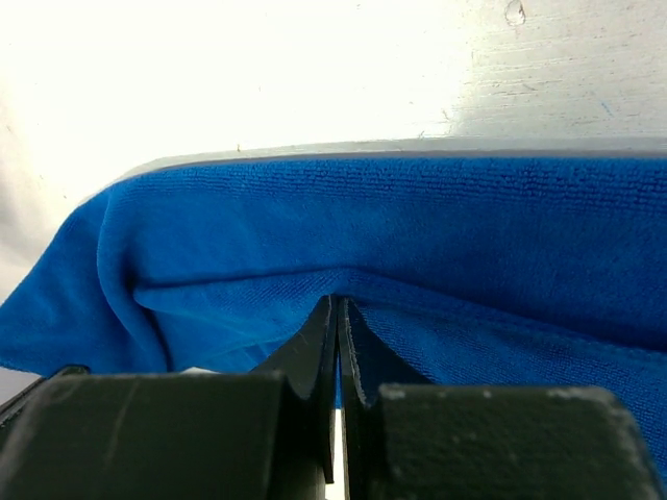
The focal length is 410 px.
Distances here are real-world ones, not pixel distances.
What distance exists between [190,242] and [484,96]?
0.463ft

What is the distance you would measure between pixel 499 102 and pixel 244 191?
9.3 cm

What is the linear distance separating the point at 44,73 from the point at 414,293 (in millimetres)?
192

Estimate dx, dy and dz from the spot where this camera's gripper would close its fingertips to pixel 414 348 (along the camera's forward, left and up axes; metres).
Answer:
(0.000, -0.028, -0.016)

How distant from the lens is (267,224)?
0.159 meters

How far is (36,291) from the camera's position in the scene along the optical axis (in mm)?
246

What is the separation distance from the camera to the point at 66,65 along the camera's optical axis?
17.3 centimetres

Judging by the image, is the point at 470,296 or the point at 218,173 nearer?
the point at 470,296

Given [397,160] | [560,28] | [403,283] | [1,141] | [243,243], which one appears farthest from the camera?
[1,141]

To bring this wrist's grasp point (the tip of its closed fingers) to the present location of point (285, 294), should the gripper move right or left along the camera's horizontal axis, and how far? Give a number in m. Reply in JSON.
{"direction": "left", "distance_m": 0.022}

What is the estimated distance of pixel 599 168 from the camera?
9.5cm

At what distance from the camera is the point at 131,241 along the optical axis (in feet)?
0.675

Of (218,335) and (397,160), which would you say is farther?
(218,335)

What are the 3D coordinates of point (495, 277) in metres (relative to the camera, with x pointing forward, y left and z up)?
(0.124, -0.047, -0.006)

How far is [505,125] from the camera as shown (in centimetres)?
10.3

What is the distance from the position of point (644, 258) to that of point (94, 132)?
0.728 ft

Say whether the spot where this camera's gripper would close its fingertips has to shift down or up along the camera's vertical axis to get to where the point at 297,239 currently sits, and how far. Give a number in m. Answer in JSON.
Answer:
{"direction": "up", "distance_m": 0.024}

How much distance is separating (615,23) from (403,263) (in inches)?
3.23

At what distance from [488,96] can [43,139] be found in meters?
0.233

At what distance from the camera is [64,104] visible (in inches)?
7.54

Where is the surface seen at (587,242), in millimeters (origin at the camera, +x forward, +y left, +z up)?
(105, -64, 4)

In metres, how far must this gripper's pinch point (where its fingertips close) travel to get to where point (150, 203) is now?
0.100

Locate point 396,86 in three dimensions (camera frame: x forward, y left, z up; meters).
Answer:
(0.111, -0.015, 0.046)

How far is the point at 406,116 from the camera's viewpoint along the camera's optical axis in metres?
0.114

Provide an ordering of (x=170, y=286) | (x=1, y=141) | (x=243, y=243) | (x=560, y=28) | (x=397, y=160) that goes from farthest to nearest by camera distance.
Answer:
1. (x=1, y=141)
2. (x=170, y=286)
3. (x=243, y=243)
4. (x=397, y=160)
5. (x=560, y=28)

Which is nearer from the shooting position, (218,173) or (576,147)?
(576,147)

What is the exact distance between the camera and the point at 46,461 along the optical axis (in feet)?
0.097
